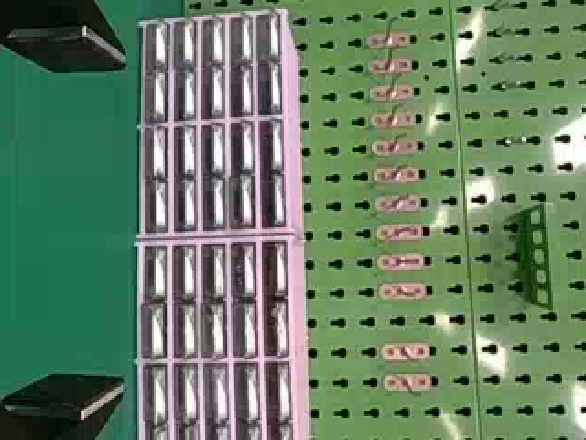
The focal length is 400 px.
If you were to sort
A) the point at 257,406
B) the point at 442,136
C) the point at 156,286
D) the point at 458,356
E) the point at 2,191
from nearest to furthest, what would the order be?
1. the point at 2,191
2. the point at 257,406
3. the point at 156,286
4. the point at 458,356
5. the point at 442,136

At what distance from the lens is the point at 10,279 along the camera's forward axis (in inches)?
14.52

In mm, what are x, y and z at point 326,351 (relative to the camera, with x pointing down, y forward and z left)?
(222, 664, -58)

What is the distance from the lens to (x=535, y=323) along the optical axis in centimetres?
61.7

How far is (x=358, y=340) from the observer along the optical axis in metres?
0.658

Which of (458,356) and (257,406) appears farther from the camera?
(458,356)

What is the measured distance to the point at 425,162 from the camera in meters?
0.673

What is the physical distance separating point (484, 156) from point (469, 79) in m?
0.141

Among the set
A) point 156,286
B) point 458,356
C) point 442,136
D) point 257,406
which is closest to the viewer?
point 257,406

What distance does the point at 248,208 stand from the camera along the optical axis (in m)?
0.542

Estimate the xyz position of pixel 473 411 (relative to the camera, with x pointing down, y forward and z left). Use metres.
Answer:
(0.312, 0.617, -0.293)

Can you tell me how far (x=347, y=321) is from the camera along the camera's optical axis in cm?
66.3

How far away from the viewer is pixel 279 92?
0.556m

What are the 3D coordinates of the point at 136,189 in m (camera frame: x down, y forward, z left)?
(-0.043, 0.577, 0.221)

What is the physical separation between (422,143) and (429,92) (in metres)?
0.093

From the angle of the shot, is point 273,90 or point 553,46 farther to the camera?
point 553,46

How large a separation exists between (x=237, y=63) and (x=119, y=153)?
0.206 meters

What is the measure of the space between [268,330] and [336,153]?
344 mm

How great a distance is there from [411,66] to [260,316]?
0.502 meters

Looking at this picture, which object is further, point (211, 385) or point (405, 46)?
point (405, 46)

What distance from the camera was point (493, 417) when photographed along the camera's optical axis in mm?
611

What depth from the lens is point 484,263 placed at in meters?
0.640

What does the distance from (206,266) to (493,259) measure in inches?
18.22
